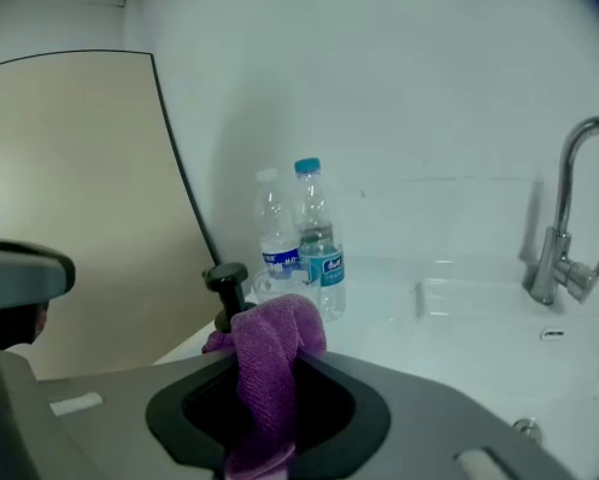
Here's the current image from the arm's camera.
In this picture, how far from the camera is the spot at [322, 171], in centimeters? around 35.5 cm
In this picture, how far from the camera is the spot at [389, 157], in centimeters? around 29.1 cm
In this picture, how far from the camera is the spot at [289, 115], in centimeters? around 34.7 cm
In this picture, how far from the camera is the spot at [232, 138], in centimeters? around 43.3 cm
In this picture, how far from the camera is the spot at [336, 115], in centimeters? around 30.7 cm
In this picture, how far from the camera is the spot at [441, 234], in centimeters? around 28.2 cm
